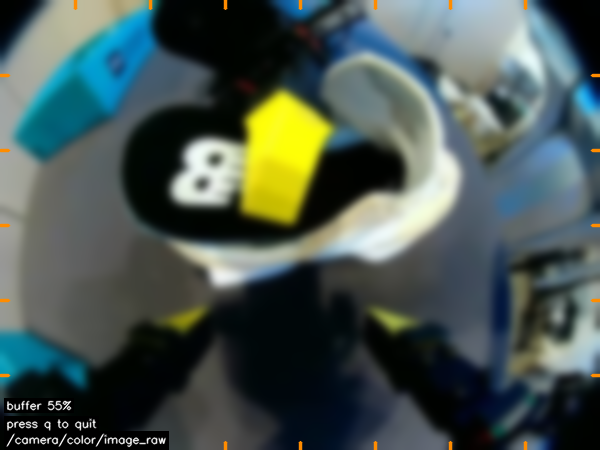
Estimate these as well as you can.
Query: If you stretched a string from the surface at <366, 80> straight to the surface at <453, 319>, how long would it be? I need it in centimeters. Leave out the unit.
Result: 26.3
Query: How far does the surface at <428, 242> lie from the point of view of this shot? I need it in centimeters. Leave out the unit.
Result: 21.5
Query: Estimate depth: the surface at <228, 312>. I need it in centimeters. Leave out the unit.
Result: 17.8
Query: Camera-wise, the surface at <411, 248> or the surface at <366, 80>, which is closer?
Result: surface at <366, 80>
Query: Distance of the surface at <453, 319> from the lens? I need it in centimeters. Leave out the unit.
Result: 19.1
